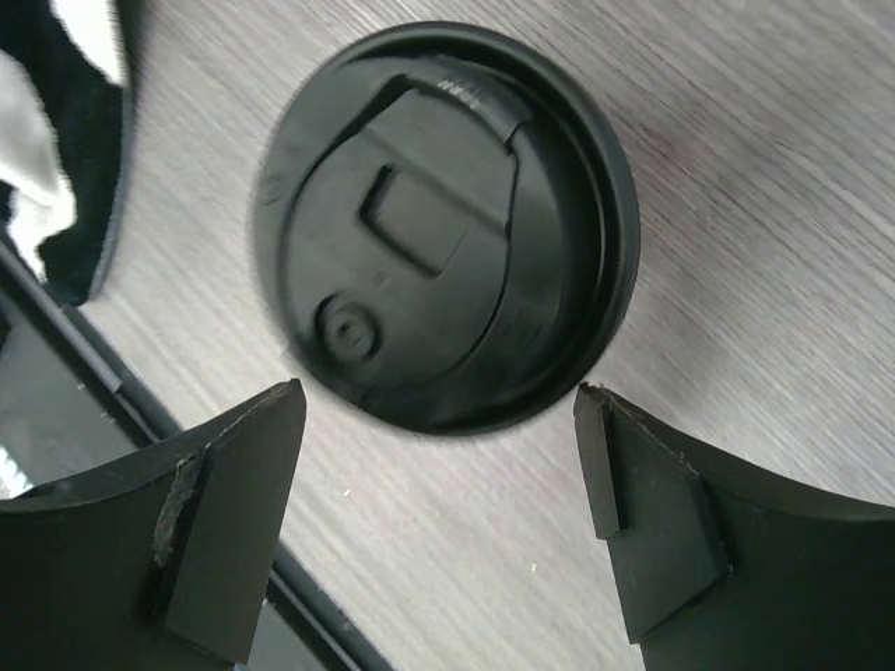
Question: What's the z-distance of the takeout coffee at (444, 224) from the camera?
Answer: Around 10.4 centimetres

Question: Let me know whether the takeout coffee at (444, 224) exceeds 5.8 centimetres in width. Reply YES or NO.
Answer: YES

